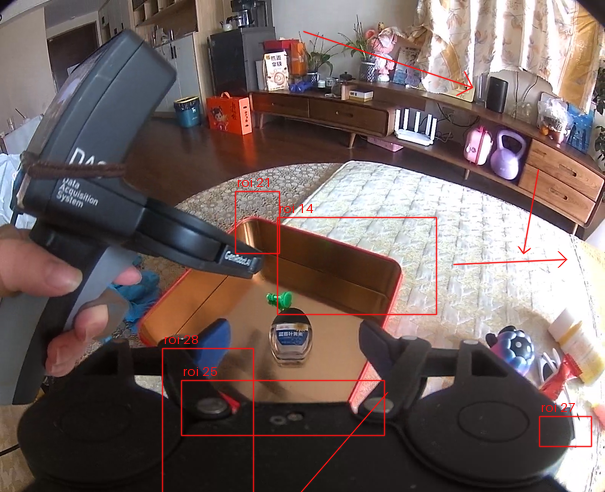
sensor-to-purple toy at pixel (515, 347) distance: 19.1cm.
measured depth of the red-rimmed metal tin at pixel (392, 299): 22.4cm.
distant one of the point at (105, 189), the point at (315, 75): The point at (315, 75).
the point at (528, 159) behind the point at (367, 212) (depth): 63.8cm.
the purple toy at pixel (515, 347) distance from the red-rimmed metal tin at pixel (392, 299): 13.3cm.
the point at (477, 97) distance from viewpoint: 129.2cm.
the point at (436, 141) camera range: 155.7cm.
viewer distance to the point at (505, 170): 118.5cm.
